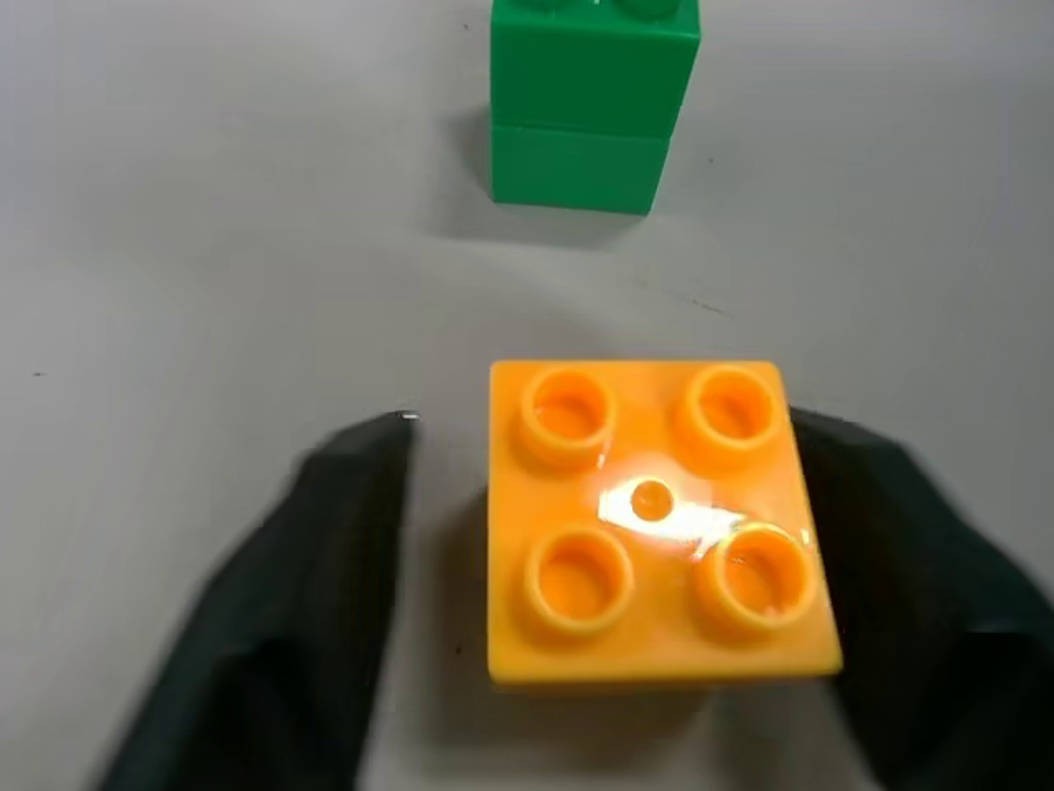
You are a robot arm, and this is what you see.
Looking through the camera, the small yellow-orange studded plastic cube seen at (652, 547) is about 7.3 cm away.
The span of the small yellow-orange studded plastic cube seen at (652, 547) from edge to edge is 3.7 cm.
